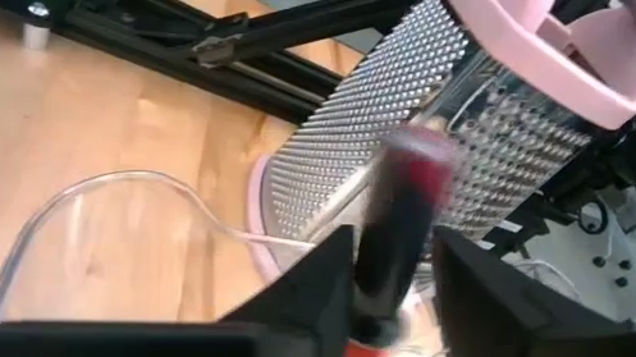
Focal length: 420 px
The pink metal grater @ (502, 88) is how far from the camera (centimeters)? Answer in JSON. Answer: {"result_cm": 17.0}
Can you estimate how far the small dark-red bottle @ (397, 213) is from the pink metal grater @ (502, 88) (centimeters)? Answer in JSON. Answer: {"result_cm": 10.8}
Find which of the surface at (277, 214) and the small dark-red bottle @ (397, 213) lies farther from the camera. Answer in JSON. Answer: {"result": "surface at (277, 214)"}
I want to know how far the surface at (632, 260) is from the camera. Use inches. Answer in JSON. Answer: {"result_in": 107.9}
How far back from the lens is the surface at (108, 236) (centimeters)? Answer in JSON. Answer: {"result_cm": 22.6}
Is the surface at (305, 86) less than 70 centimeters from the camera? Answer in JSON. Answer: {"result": true}
